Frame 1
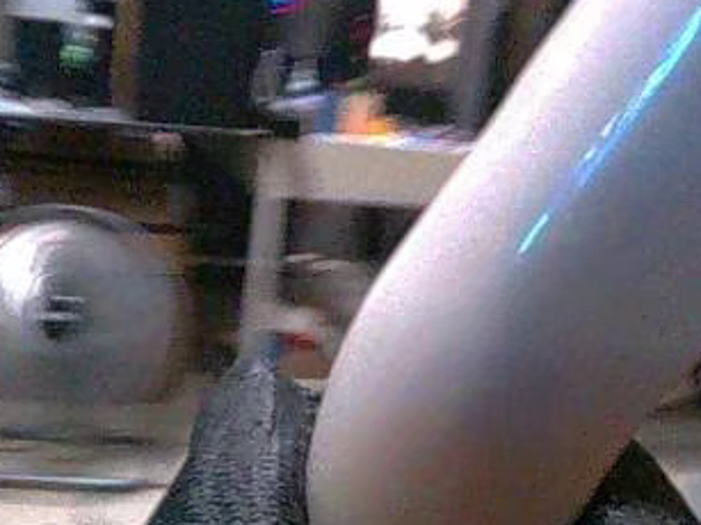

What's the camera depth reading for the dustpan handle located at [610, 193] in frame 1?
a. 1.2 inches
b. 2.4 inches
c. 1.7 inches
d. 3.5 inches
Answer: b.
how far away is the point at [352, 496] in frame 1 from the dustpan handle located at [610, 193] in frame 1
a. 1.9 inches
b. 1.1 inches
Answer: b.
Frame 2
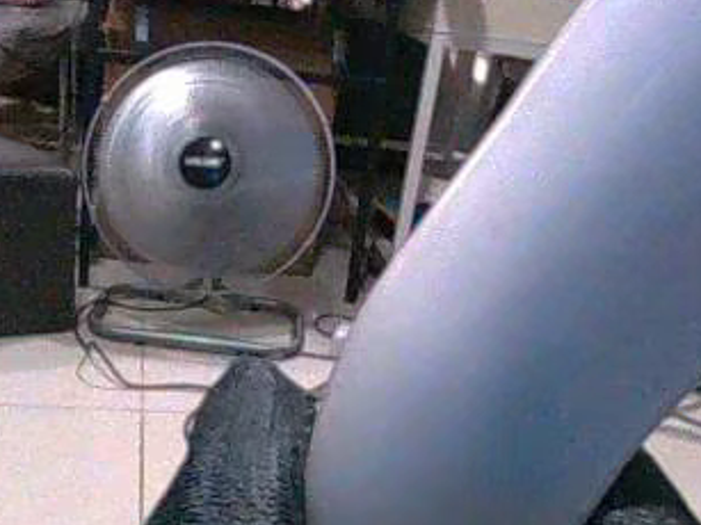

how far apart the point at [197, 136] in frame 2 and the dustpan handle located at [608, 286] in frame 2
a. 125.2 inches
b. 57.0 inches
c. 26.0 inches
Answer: b.
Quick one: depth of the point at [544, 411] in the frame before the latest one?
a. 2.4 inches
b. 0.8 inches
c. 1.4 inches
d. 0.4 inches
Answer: a.
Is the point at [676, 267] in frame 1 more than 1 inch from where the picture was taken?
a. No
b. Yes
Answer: b.
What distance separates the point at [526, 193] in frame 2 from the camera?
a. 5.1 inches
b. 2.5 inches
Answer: b.
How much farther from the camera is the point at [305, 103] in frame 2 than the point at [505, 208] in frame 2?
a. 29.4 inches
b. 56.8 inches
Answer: b.
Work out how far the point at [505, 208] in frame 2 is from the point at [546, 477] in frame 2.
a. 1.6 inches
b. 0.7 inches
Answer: b.
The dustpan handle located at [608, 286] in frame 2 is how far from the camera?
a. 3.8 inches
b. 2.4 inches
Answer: b.
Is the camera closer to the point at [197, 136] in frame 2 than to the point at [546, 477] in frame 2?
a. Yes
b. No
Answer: b.
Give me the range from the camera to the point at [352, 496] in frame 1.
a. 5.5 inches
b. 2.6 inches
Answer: b.
